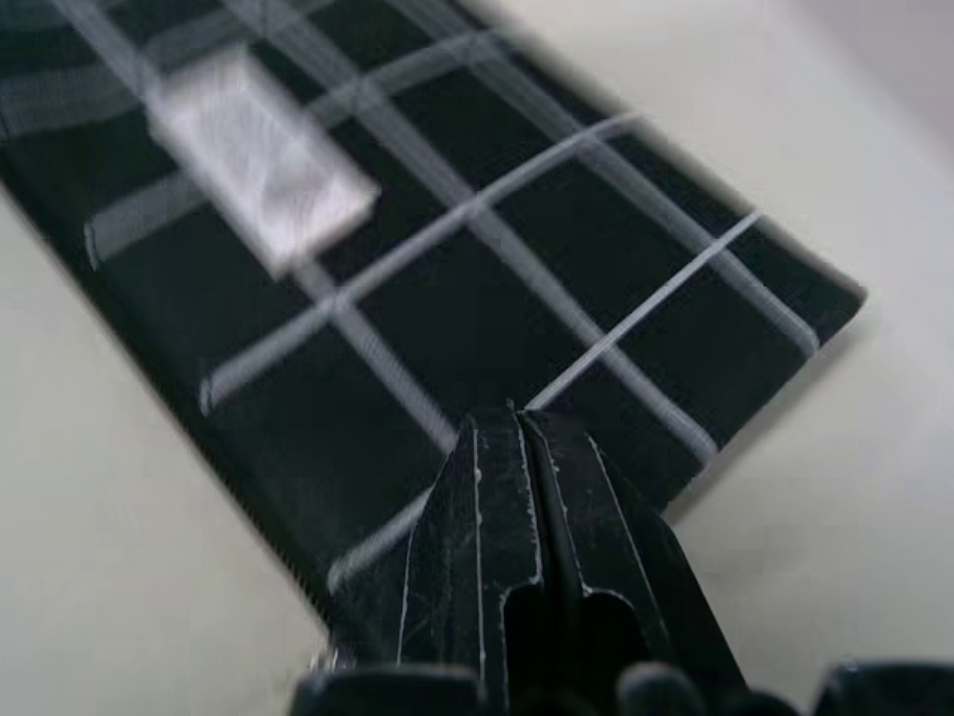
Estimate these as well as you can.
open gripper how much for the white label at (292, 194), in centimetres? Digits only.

2.8

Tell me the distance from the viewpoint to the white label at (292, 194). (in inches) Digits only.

4.9

